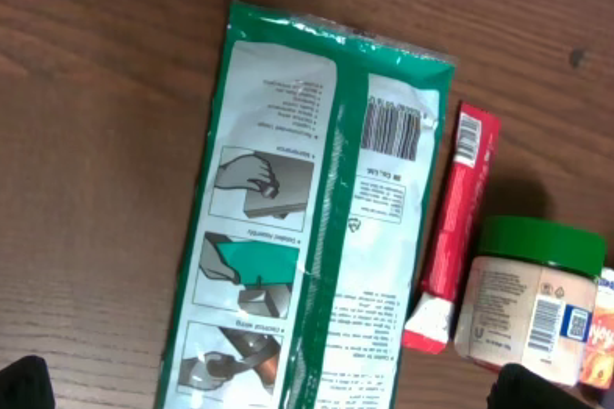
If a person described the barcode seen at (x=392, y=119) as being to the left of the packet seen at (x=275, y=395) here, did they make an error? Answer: yes
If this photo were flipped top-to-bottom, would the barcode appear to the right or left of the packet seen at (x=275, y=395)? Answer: right
